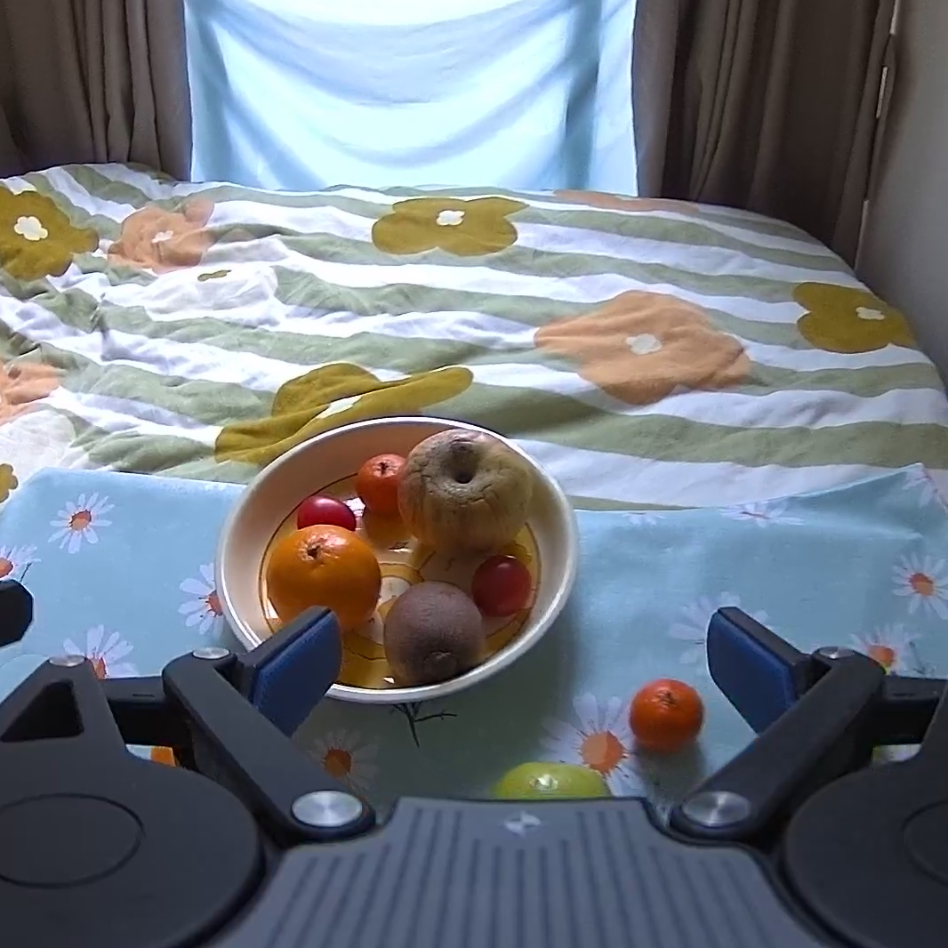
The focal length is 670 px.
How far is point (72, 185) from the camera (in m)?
1.16
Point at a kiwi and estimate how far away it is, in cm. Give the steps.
Pixel: (434, 621)
Edge pixels: (383, 641), (481, 622)
Size in the image = √((481 − 383)² + (641 − 622)²) = 100 px
Real size ≈ 4.7 cm
Distance from the camera = focal length × real size ÷ size in the image = 670 × 4.7 ÷ 100 = 31.5 cm
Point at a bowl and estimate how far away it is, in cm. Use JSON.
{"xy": [325, 464], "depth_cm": 41.1}
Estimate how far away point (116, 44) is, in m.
1.10
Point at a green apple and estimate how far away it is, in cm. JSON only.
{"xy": [528, 782], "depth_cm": 24.5}
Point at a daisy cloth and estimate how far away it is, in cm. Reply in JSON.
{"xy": [869, 565], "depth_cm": 38.4}
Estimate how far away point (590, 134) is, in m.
1.46
